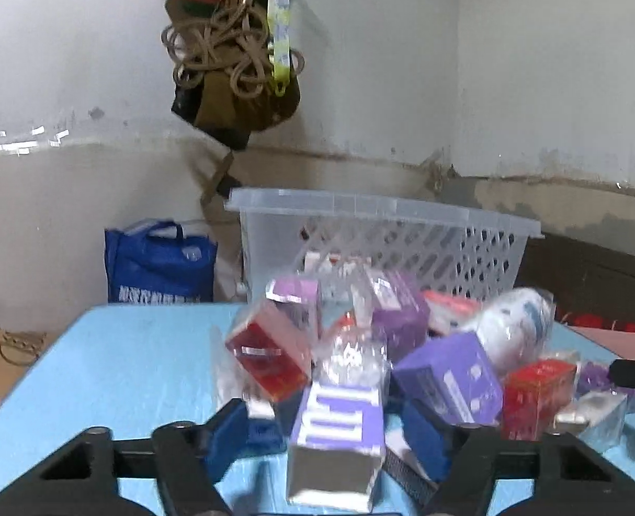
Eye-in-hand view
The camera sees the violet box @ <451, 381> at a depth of 7 in.
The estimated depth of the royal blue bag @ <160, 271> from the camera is 32 in.
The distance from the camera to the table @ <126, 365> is 11 in.
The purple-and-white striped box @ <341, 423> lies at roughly 6 in from the camera.
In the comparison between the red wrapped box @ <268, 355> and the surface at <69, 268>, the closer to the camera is the red wrapped box @ <268, 355>.
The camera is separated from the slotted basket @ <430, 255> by 12 in.
